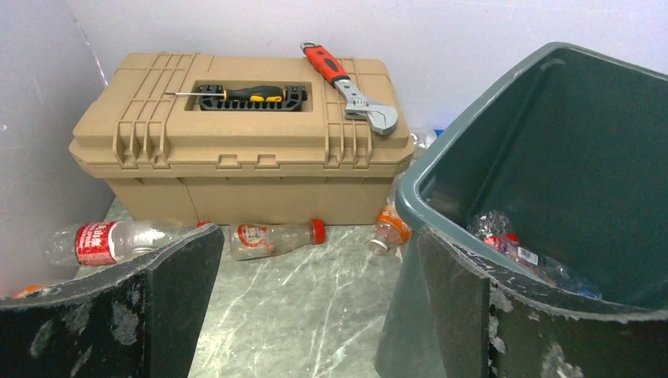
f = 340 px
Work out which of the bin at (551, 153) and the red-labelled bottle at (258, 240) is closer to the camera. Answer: the bin
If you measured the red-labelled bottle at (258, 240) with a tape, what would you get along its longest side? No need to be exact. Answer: approximately 0.15 metres
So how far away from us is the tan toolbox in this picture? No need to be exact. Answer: approximately 0.44 metres
